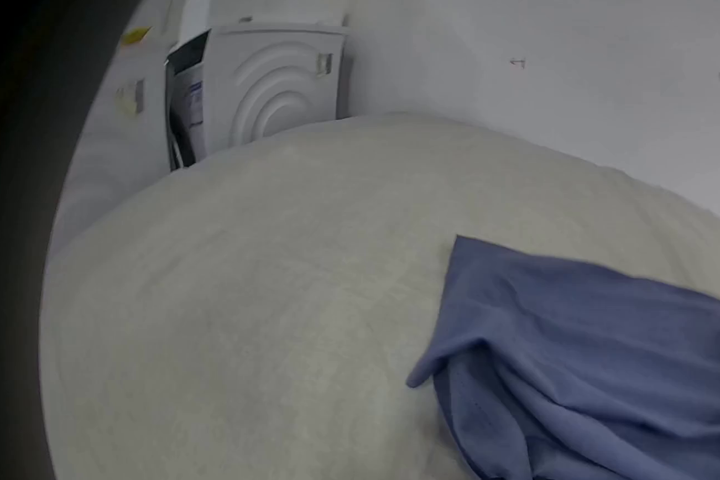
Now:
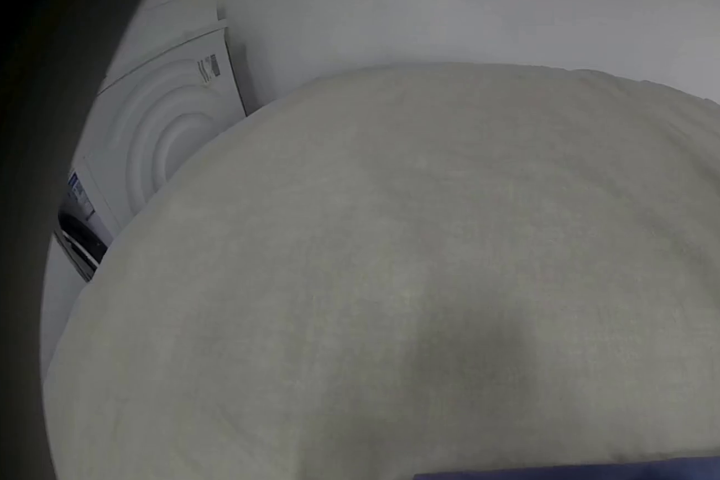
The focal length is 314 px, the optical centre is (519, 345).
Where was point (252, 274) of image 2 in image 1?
[368, 199]
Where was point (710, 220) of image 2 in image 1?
[645, 255]
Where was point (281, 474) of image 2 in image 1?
[367, 266]
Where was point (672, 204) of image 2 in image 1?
[622, 242]
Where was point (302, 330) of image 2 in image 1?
[399, 225]
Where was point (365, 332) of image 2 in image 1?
[435, 234]
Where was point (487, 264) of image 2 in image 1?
[504, 231]
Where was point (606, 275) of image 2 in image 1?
[564, 252]
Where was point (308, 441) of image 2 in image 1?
[390, 258]
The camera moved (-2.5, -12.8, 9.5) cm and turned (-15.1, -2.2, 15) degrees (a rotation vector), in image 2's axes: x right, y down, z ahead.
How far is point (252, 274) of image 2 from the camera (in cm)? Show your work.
In image 1: (368, 199)
Lens distortion: too large to triangulate
Estimated depth ≈ 14.1 cm
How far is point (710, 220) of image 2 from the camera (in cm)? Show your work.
In image 1: (645, 255)
Lens distortion: too large to triangulate
Estimated depth ≈ 18.6 cm
